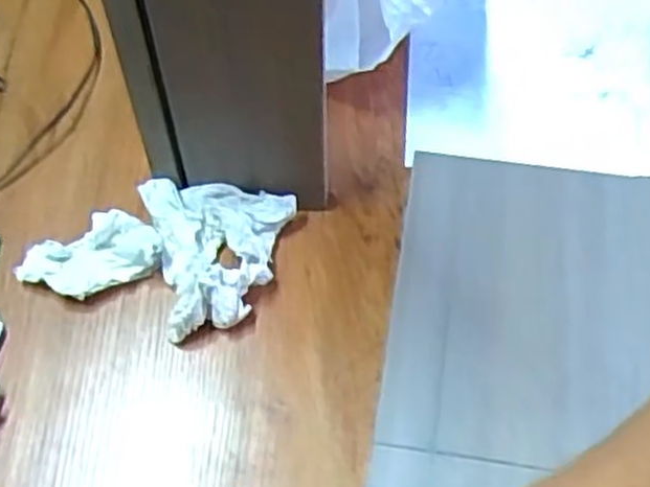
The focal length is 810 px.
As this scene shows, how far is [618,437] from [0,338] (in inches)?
13.57

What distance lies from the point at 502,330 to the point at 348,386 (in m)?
0.09

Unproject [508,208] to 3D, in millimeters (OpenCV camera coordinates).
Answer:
(112, -21, 495)

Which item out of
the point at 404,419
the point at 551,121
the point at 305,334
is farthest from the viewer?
the point at 551,121

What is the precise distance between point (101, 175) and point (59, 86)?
8.8cm

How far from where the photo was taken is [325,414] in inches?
17.83

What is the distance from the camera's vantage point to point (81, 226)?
524mm

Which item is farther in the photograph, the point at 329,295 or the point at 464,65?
the point at 464,65

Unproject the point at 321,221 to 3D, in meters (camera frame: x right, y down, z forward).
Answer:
(-0.002, -0.014, 0.518)

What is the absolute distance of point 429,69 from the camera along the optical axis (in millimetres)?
585

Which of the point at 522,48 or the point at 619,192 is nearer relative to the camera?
the point at 619,192

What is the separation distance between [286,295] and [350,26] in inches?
7.93

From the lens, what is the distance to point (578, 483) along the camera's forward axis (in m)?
0.31

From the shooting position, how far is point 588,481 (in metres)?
0.30

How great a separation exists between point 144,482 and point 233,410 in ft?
0.20

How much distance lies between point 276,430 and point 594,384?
175 mm

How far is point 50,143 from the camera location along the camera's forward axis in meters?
0.56

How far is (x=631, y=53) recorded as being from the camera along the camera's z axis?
1.916 ft

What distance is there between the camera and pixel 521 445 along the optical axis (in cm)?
42.2

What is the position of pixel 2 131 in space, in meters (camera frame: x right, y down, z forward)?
(-0.227, -0.079, 0.568)

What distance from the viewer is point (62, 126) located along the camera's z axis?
56.2cm

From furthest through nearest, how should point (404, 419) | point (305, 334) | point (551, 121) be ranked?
point (551, 121) > point (305, 334) > point (404, 419)

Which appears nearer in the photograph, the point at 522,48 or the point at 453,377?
the point at 453,377
